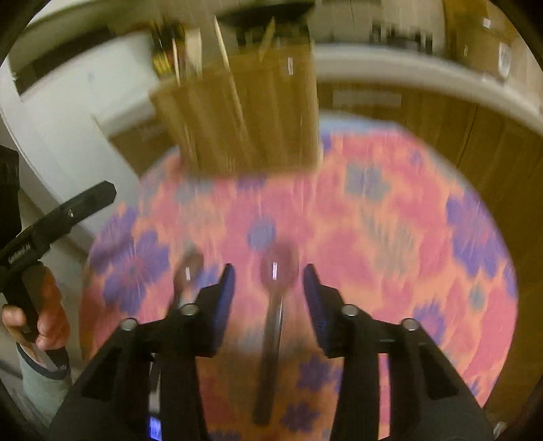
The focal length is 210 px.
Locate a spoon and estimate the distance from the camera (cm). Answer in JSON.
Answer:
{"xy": [276, 271], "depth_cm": 18.7}

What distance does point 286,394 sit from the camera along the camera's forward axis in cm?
12.2

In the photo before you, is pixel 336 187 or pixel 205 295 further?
pixel 336 187

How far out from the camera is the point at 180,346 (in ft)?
0.191

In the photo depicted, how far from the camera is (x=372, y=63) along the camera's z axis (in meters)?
0.256

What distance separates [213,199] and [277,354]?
19.3 cm

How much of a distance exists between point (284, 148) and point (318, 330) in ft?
0.620

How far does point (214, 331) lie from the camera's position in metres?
0.074

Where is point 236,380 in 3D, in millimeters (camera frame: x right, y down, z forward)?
(-28, 133, 135)

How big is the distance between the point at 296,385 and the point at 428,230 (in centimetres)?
19.3

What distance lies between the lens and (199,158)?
0.253 meters

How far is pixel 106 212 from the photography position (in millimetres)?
480

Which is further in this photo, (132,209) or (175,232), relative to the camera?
(132,209)

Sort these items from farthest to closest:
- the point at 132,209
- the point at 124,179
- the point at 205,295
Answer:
the point at 124,179, the point at 132,209, the point at 205,295

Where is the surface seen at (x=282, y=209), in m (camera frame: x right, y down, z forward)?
(0.013, -0.012, 0.226)

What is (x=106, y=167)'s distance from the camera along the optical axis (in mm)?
472

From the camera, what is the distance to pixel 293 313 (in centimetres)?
16.1

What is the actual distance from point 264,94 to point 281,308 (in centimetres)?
19.2
